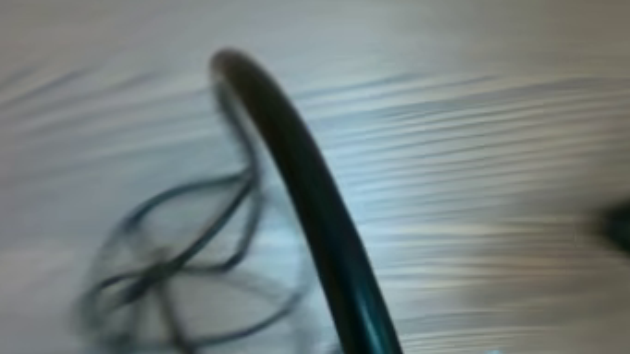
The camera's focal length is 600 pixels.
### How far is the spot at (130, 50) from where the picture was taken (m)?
0.453

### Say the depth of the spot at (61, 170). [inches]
17.3

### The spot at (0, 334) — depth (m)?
0.424

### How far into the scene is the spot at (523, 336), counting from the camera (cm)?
46.3

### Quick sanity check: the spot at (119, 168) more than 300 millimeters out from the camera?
Yes

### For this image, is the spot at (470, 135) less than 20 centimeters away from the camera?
No

